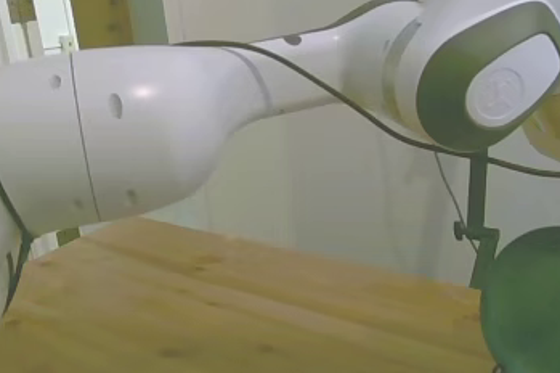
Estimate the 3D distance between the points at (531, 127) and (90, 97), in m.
0.417
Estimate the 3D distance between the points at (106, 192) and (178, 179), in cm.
4.3
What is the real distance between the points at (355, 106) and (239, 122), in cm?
10.6
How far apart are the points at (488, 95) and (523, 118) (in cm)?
2.9
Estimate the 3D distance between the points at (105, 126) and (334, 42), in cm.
23.3
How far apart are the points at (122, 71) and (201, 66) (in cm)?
5.8
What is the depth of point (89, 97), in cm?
34.5
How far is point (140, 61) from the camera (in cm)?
36.3
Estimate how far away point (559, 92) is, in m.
0.448
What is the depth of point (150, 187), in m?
0.362
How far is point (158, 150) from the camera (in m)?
0.354
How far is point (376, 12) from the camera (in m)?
0.499
